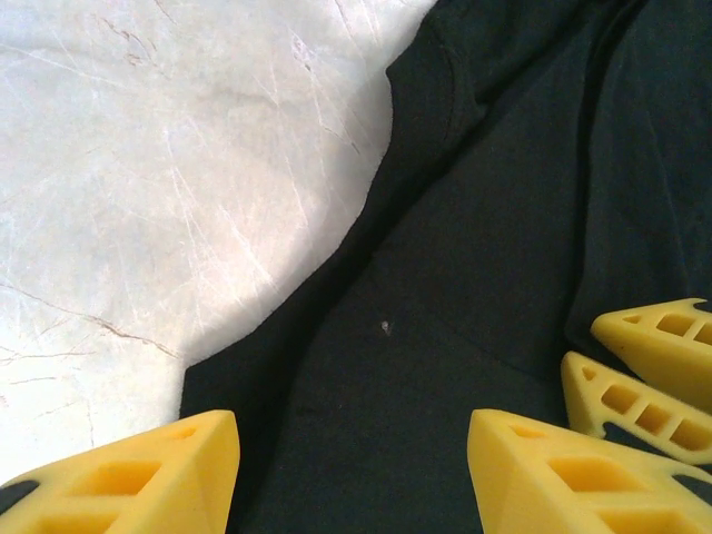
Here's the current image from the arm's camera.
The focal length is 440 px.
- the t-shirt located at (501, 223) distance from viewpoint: 18 cm.
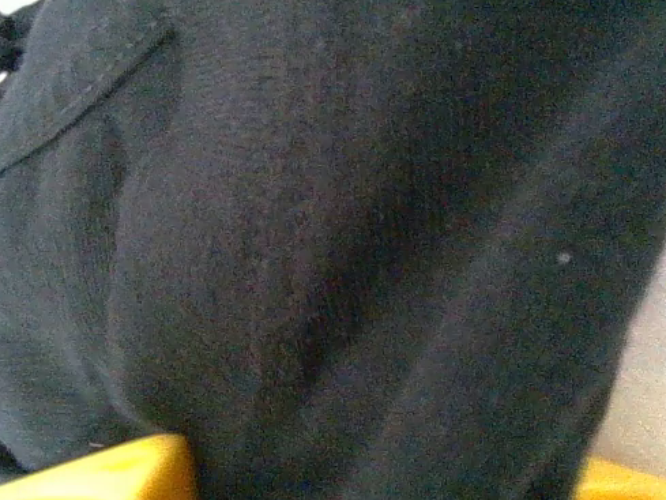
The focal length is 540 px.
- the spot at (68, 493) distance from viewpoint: 7 cm.
